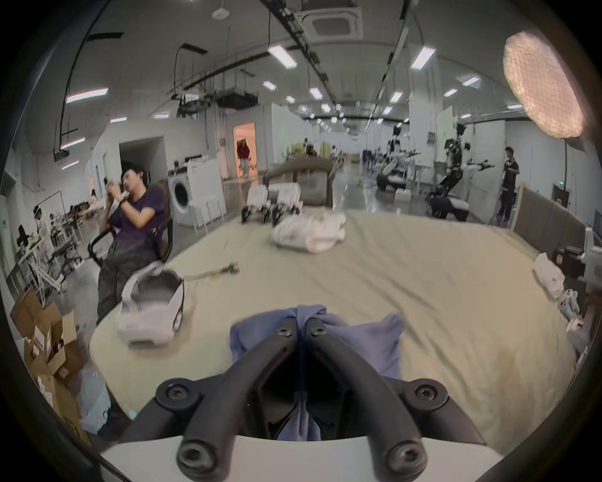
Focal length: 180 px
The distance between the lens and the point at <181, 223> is 2.21 m.
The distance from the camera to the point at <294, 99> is 6.09 m.
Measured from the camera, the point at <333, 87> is 5.51 m away.
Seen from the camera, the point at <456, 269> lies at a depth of 0.45 m.
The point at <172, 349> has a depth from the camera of 0.27 m.
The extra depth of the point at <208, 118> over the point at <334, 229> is 4.84 m.
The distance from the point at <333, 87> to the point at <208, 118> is 5.34 m.
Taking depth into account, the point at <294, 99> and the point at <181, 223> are 7.19 m apart.
